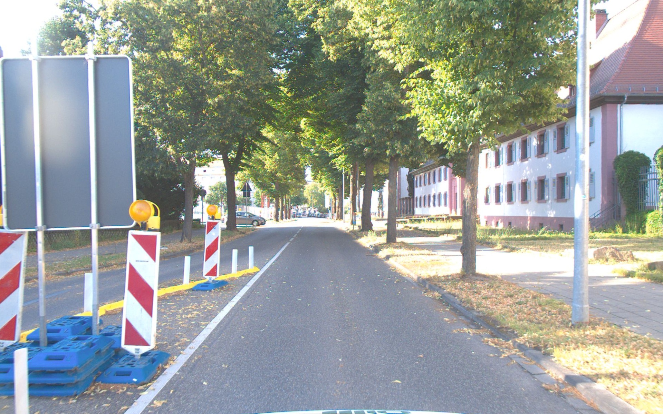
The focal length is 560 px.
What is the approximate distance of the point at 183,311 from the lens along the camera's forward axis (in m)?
8.36

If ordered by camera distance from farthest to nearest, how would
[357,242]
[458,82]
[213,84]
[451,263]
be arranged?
1. [357,242]
2. [213,84]
3. [451,263]
4. [458,82]

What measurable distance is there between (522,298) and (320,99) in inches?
999

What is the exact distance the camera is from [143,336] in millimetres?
5193

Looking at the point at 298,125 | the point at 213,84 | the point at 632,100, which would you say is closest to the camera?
the point at 213,84

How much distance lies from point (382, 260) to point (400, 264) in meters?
2.14

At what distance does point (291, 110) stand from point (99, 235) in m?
34.0

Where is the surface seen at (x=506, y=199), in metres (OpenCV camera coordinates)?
(13.81, -0.32, 45.42)

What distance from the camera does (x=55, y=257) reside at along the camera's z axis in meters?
17.5

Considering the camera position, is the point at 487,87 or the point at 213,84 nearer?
the point at 487,87

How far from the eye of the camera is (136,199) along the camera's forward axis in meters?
32.8

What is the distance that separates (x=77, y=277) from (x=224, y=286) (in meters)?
4.53

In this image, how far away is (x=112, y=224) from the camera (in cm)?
543

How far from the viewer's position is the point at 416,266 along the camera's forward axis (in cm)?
1459

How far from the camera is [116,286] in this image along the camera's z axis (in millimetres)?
11254

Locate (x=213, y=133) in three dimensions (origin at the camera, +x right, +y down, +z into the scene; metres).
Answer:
(-4.80, -2.59, 21.63)

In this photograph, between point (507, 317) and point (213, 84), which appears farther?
point (213, 84)

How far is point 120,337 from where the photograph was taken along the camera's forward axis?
5674mm

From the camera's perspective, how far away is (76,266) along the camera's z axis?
14.4 metres

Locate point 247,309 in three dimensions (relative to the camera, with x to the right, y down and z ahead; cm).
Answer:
(-136, 154, 846)

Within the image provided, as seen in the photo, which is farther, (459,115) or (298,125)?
(298,125)

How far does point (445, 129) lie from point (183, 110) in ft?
44.9

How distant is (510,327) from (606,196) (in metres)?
26.0
